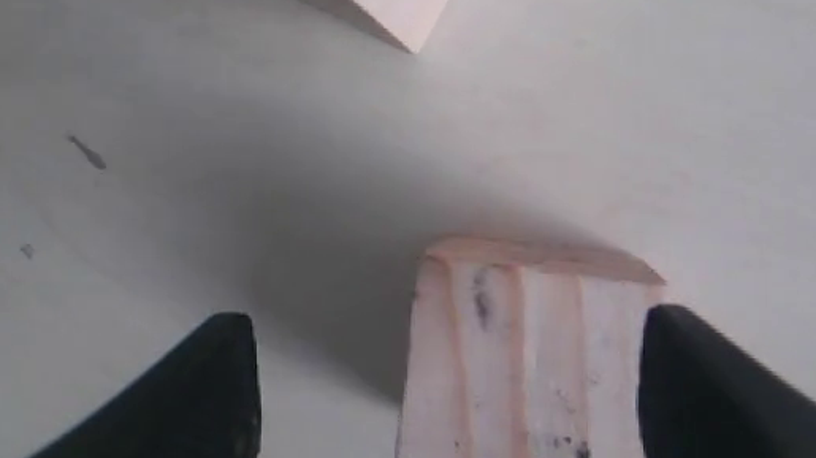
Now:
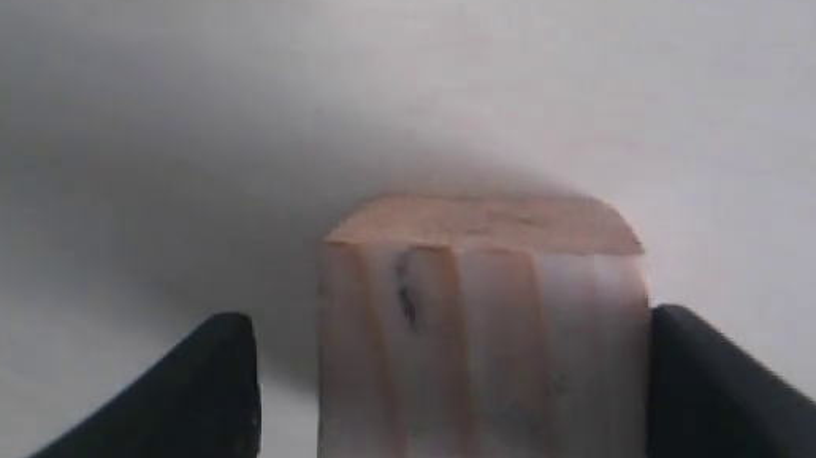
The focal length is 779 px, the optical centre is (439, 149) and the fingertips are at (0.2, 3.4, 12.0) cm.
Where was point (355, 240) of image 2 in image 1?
[443, 256]
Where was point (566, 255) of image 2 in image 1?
[606, 280]
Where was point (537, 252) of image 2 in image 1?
[584, 276]
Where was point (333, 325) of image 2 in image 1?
[420, 320]
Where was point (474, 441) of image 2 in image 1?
[523, 418]
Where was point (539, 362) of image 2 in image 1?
[578, 359]
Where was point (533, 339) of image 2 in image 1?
[575, 341]
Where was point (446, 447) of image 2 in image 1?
[500, 421]
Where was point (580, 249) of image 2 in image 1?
[616, 277]
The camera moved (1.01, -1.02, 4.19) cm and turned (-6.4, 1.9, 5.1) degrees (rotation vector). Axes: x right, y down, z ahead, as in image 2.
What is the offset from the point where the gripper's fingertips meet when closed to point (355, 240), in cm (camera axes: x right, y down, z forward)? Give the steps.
In image 1: (443, 256)
Lens distortion: small
With the camera's turn undone = (443, 256) rotated by (6.4, -1.9, -5.1) degrees = (423, 169)
Disparity in y = 169 − 240 = -71 px
Pixels from centre = 169 − 149 = 20 px
Depth = (focal length × move down − pixels from centre × move ahead) ÷ disparity = (779 × (-1.02) − 20 × 4.19) ÷ (-71) = (-794.58 − 83.8) ÷ (-71) = -878.38 ÷ (-71) = 12.4 cm
Right of the camera = (x − centre x) × depth ÷ focal length = (355 − 439) × 12.4 ÷ 779 = -1.3 cm
Down from the camera = (y − centre y) × depth ÷ focal length = (240 − 149) × 12.4 ÷ 779 = 1.4 cm
From the fingertips = (right, down, depth) − fingertips = (-1.3, 1.4, 12.4) − (0.2, 3.4, 12.0) = (-1.5, -2.0, 0.4) cm
Would closing now pinch that exact spot? maybe
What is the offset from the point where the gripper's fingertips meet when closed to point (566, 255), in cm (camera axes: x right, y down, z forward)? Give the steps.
In image 1: (606, 280)
Lens distortion: small
With the camera's turn undone = (606, 280) rotated by (6.4, -1.9, -5.1) degrees = (584, 177)
Disparity in y = 177 − 255 = -78 px
Pixels from centre = 177 − 149 = 28 px
Depth = (focal length × move down − pixels from centre × move ahead) ÷ disparity = (779 × (-1.02) − 28 × 4.19) ÷ (-78) = (-794.58 − 117.32) ÷ (-78) = -911.9 ÷ (-78) = 11.7 cm
Right of the camera = (x − centre x) × depth ÷ focal length = (566 − 439) × 11.7 ÷ 779 = 1.9 cm
Down from the camera = (y − centre y) × depth ÷ focal length = (255 − 149) × 11.7 ÷ 779 = 1.6 cm
From the fingertips = (right, down, depth) − fingertips = (1.9, 1.6, 11.7) − (0.2, 3.4, 12.0) = (1.7, -1.8, -0.3) cm
Would closing now pinch that exact spot? no
